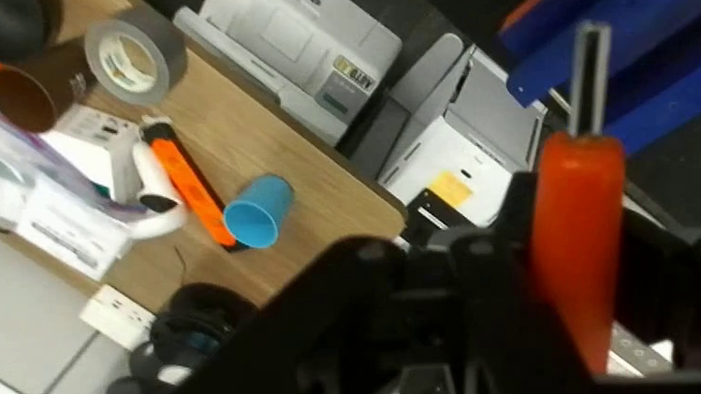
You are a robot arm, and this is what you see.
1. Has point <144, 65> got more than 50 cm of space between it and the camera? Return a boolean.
True
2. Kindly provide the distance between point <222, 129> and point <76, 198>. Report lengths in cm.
That's roughly 25.3 cm.
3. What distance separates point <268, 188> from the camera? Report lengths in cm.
About 104.3 cm.
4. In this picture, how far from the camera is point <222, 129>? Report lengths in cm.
Close to 105.3 cm.
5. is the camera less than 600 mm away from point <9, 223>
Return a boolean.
False
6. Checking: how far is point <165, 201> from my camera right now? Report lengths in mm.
1139 mm, roughly.
